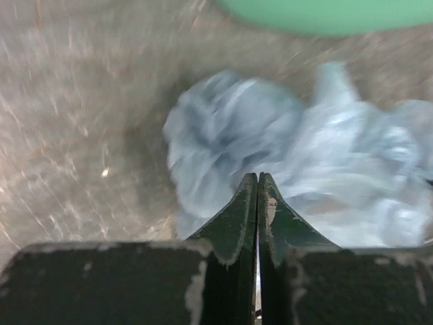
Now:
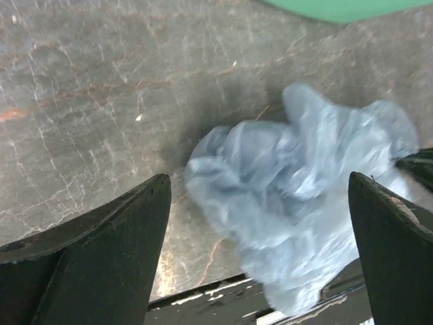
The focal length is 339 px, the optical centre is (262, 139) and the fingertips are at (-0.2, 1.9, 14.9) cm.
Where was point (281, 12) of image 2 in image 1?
[268, 31]
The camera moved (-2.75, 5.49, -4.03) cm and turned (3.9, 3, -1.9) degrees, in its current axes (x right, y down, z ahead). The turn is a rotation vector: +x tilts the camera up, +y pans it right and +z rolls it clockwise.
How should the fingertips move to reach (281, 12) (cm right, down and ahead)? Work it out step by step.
In image 1: (268, 31)
Lens distortion: small
Without the rotation = (268, 31) rotated by (-3.9, -3, 1.9) degrees = (253, 56)
Disparity in y = 56 - 12 = 44 px
Pixels from centre = 56 - 139 = -83 px
Depth = (focal length · move down - pixels from centre · move ahead) / disparity = (339 · 5.49 - (-83) · (-4.03)) / 44 = (1861.11 - 334.49) / 44 = 1526.62 / 44 = 34.7 cm
Right of the camera ≈ 2.0 cm
Down from the camera ≈ -13.2 cm
Offset = (right, down, depth) - fingertips = (2.0, -13.2, 34.7) - (-0.2, 1.9, 14.9) = (2.2, -15.1, 19.8) cm
Would the fingertips close on that exact spot? no
